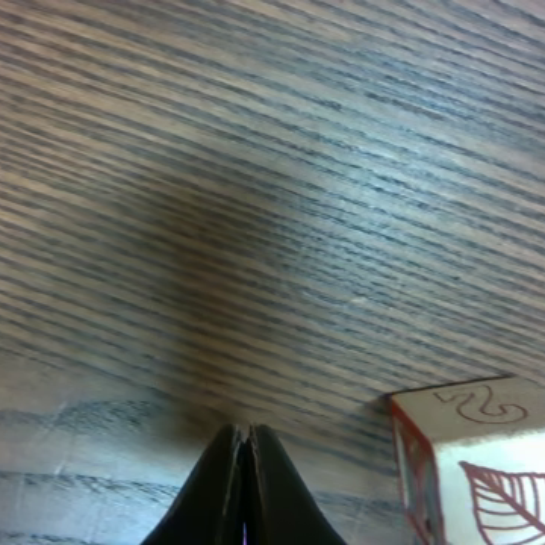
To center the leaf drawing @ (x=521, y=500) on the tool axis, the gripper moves 4.9 centimetres to the right and 0.0 centimetres down.
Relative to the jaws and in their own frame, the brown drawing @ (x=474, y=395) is 5.0 centimetres to the right, 0.3 centimetres up and 1.3 centimetres forward.
